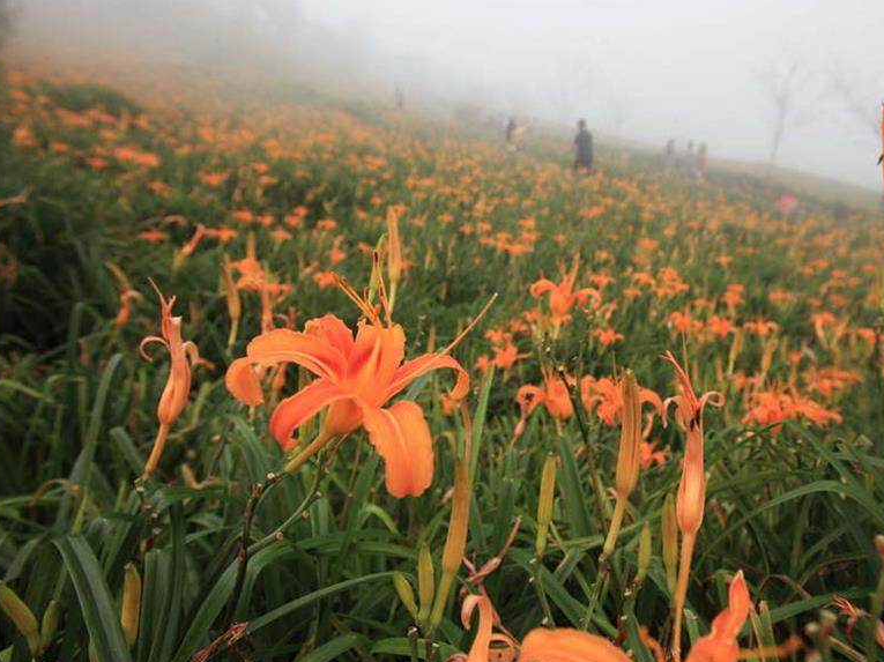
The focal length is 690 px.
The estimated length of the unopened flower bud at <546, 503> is 5 centimeters.
